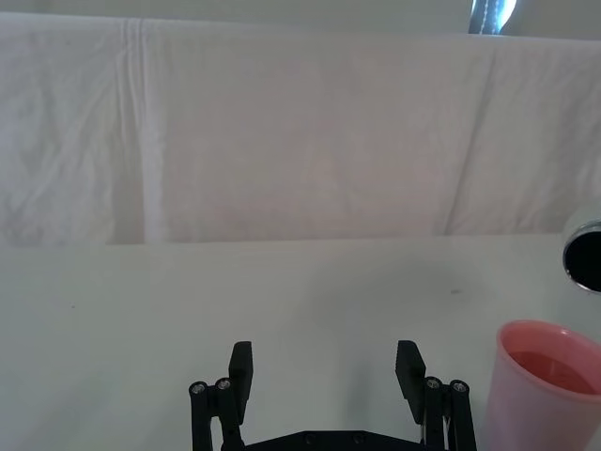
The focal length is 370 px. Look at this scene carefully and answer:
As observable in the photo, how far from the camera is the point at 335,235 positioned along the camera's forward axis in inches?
25.36

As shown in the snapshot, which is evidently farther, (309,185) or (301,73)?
(309,185)

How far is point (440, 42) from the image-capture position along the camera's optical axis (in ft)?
1.720

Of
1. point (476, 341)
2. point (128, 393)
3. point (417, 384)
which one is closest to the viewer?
point (417, 384)

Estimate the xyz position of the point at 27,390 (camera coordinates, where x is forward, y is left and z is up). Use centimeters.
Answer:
(31.6, 23.6, -14.1)

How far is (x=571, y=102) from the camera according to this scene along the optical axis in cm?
59.1

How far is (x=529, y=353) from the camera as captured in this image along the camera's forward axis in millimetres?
271

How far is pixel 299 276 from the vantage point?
495 mm

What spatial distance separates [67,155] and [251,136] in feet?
0.869

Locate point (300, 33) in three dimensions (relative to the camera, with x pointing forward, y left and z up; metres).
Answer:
(0.495, 0.004, 0.257)

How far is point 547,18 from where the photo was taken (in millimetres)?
608

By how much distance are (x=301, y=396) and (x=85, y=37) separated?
1.632 ft

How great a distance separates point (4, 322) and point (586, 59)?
0.847m

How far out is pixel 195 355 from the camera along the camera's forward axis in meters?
0.361

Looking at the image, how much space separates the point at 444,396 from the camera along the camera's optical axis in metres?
0.143

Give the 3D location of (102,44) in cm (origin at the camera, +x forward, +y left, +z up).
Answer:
(47.4, 25.8, 23.3)

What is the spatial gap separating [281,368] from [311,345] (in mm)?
43

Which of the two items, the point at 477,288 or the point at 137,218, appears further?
the point at 137,218

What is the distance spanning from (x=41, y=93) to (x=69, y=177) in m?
0.118

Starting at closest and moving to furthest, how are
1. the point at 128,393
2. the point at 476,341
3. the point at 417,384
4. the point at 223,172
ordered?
the point at 417,384 < the point at 128,393 < the point at 476,341 < the point at 223,172

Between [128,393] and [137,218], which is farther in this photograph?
[137,218]

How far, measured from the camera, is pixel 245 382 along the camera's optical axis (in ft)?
0.523

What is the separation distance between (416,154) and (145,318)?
45.7 centimetres
